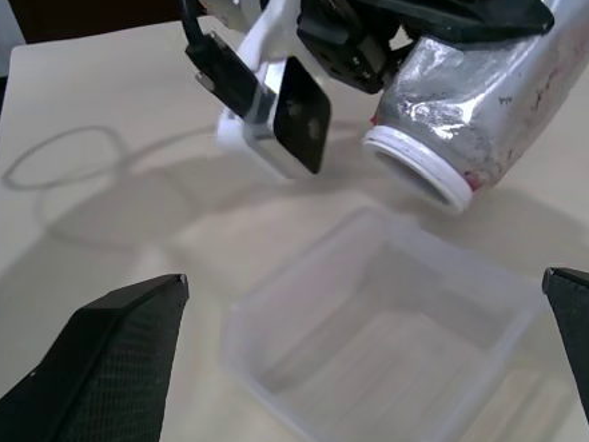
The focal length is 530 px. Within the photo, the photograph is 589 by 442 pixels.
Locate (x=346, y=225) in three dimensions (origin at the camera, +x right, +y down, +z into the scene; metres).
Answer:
(0.032, 0.002, 0.331)

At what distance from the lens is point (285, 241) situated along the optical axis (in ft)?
1.07

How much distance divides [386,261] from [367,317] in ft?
0.14

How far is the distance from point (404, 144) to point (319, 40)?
6.3 cm

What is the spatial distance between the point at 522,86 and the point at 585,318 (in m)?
0.12

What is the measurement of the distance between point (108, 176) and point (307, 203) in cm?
15.5

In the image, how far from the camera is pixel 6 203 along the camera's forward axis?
0.38m

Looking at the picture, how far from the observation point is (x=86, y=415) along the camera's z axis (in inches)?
2.48

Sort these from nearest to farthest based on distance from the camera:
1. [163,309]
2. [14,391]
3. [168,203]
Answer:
[14,391] < [163,309] < [168,203]

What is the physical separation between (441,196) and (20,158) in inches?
13.86

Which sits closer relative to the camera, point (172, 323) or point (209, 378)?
point (172, 323)

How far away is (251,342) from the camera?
270 millimetres

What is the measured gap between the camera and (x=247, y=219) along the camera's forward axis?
1.139ft

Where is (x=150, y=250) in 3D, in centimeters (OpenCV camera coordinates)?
(-8.9, 1.8, 33.3)

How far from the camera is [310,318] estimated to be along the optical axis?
11.02 inches

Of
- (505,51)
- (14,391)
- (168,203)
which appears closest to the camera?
(14,391)

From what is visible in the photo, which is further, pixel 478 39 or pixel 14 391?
pixel 478 39

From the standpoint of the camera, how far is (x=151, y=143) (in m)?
0.43

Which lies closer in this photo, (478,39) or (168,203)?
(478,39)

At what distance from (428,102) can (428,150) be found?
1.8 centimetres

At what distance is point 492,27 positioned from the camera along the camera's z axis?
0.595 ft

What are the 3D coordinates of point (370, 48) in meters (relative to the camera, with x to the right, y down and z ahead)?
(0.033, -0.074, 0.229)

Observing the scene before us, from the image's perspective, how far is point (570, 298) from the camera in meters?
0.09
